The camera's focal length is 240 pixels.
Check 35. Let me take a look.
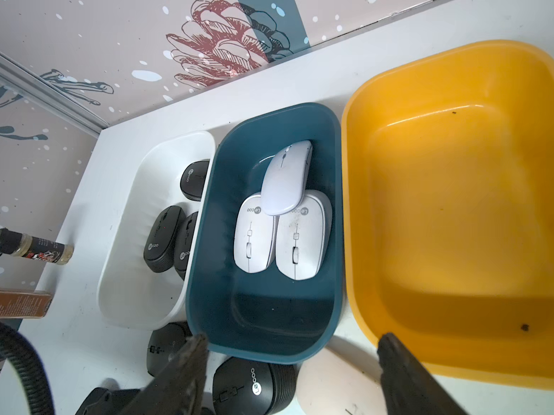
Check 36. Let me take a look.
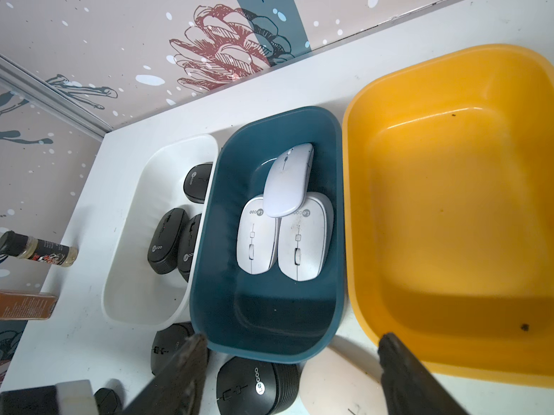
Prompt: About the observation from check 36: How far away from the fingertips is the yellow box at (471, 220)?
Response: 21.8 centimetres

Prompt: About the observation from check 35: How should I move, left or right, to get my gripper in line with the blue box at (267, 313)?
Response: Left

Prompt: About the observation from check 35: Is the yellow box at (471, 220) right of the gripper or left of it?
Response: Right

